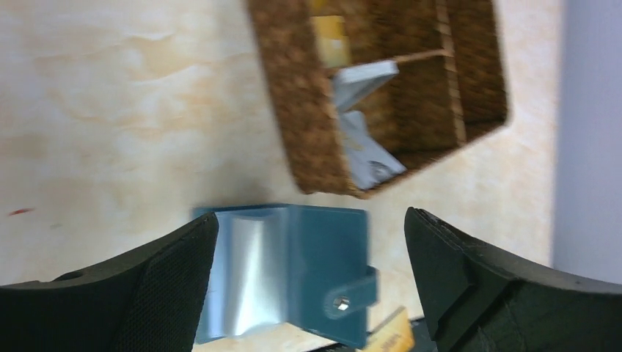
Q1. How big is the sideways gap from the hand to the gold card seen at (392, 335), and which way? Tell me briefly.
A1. 8.9 centimeters to the right, more or less.

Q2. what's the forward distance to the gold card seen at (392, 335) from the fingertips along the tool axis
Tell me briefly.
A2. About 1.5 centimeters along the axis.

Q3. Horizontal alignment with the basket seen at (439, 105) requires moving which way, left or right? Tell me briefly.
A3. Right, judging by the image.

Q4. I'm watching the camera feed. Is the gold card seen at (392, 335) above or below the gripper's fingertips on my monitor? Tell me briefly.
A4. In the frame, the gold card seen at (392, 335) is below the gripper's fingertips.

